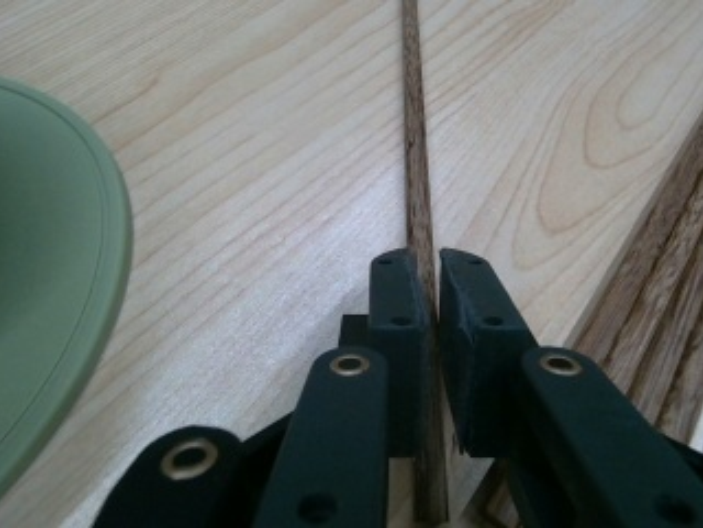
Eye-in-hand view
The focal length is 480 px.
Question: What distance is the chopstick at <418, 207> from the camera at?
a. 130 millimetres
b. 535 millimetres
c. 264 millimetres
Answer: a.

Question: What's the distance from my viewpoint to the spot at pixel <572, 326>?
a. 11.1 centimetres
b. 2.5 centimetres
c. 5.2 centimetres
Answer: a.

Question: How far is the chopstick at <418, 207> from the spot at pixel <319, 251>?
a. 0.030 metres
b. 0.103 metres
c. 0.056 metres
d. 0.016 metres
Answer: a.

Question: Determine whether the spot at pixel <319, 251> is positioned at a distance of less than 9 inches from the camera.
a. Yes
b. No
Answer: a.

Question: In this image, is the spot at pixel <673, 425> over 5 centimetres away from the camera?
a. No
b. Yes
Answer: b.

